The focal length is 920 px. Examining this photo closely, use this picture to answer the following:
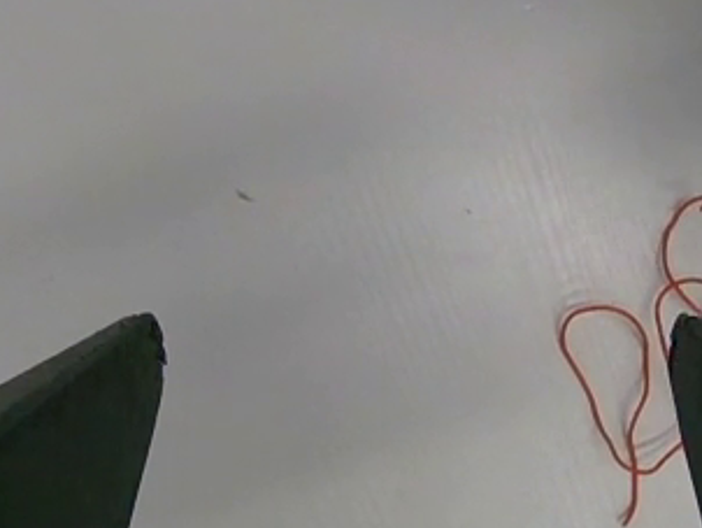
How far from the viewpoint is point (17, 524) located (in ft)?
0.331

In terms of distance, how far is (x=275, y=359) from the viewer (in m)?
0.367

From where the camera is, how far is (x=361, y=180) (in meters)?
0.361

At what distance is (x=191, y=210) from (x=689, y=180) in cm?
19.7

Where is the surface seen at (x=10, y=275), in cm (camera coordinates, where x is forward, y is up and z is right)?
(37.4, -0.4, -13.5)

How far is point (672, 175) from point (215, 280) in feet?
0.610

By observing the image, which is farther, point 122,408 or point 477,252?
point 477,252

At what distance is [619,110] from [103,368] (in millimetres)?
275

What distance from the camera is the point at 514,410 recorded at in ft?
1.185

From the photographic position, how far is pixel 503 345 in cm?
36.0

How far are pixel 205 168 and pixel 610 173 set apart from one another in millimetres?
160

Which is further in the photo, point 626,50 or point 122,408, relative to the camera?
point 626,50

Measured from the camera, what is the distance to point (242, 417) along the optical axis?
14.56 inches

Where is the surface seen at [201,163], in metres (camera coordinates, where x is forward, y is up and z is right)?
(0.365, 0.040, -0.059)

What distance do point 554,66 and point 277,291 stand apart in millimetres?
141

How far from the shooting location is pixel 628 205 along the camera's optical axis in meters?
0.353

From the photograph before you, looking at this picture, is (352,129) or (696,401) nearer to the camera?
(696,401)

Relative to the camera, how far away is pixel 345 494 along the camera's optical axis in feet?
1.209

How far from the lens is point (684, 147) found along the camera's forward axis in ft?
1.148

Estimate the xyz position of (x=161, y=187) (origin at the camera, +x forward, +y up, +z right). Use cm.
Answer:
(36.7, 3.1, -7.4)

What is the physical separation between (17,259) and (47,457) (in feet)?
0.928
